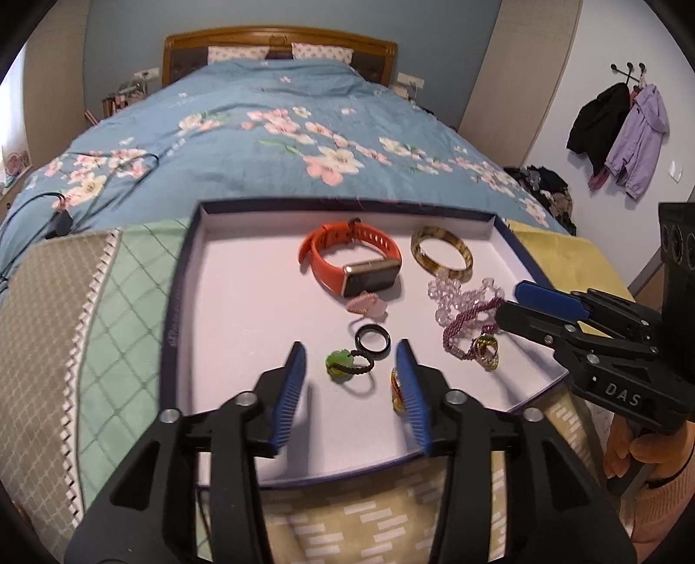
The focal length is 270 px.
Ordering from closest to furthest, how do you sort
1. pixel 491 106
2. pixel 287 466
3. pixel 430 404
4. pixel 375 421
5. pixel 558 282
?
pixel 430 404, pixel 287 466, pixel 375 421, pixel 558 282, pixel 491 106

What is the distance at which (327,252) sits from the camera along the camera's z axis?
0.673ft

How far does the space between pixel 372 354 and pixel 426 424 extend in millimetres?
85

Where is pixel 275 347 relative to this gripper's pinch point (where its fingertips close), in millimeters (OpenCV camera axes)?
(-43, 5, 16)

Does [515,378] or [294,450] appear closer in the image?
[294,450]

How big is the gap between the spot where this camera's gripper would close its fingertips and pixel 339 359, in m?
0.014

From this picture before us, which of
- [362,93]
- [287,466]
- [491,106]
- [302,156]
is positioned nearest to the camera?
[287,466]

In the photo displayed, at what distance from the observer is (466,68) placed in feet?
5.565

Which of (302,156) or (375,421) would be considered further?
(302,156)

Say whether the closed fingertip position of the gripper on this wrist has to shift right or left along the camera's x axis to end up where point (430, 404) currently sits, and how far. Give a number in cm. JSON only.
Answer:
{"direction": "right", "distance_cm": 2.5}

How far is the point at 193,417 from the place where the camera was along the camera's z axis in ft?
0.224

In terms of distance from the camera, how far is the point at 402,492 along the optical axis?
0.104m

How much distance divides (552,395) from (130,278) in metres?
0.343

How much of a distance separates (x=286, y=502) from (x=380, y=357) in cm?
10.1

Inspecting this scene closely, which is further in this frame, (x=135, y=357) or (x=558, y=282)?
(x=558, y=282)

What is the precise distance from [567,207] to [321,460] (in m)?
1.829

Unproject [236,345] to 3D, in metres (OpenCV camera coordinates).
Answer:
(-0.066, 0.038, 0.141)

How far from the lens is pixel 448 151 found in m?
0.828

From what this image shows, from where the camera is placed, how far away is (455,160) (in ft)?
2.538

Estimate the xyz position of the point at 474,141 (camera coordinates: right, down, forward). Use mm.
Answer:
(1145, -1272, 2032)

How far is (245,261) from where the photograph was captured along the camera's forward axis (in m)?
0.183

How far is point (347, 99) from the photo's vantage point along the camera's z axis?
3.550ft

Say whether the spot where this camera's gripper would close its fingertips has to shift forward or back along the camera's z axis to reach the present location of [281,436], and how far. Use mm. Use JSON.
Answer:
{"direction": "back", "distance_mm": 61}

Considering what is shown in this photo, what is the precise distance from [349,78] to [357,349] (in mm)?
1759

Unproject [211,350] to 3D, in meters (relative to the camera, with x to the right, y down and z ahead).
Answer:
(-0.080, 0.041, 0.135)

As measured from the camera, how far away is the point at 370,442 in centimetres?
12.1

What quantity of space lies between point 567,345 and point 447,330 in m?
0.085
